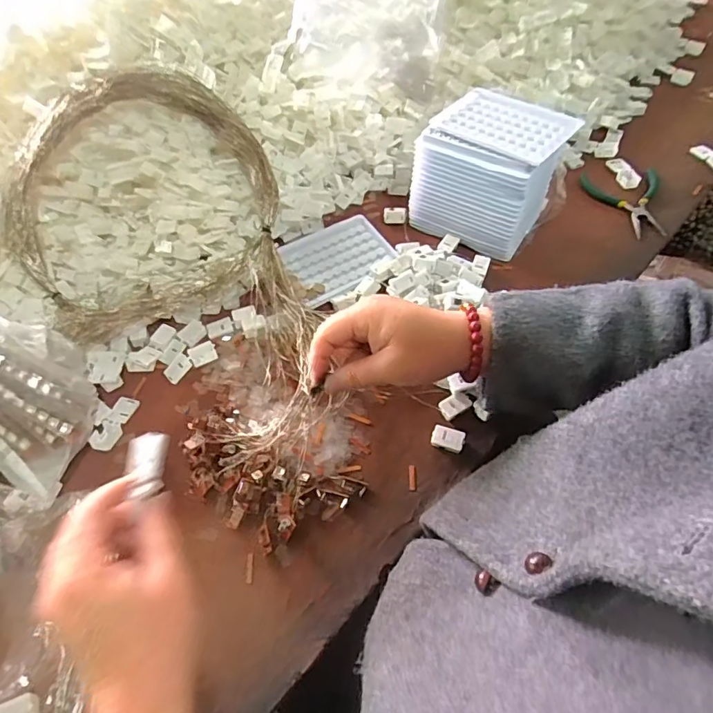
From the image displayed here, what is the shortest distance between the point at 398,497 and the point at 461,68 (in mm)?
622

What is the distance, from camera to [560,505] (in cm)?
28.0

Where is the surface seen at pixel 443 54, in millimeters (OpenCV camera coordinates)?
(123, -427, 704)

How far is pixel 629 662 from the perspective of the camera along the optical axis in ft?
0.645

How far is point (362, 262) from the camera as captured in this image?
0.576 meters

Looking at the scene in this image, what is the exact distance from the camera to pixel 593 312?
0.353 m

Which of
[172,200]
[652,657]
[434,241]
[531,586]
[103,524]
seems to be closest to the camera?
[652,657]

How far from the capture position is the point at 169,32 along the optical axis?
2.180ft

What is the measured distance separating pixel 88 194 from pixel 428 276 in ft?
1.337

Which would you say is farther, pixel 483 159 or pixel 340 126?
pixel 340 126

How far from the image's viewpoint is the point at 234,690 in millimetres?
344

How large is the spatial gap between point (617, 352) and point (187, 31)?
67.4cm

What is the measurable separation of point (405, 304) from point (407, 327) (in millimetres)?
20

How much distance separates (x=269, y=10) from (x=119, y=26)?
21.4 centimetres

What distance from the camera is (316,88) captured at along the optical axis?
2.251ft

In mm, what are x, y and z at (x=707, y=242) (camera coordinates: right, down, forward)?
(719, -233, 1021)

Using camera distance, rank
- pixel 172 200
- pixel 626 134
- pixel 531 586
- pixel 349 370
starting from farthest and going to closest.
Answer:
1. pixel 626 134
2. pixel 172 200
3. pixel 349 370
4. pixel 531 586

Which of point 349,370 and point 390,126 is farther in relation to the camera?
point 390,126

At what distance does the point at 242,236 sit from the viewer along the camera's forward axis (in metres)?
0.579

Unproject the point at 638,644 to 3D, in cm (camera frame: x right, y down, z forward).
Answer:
(11.3, 11.6, 20.0)

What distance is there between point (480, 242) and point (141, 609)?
0.482 metres

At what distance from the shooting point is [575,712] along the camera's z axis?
7.47 inches

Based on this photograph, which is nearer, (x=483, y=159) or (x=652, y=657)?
(x=652, y=657)
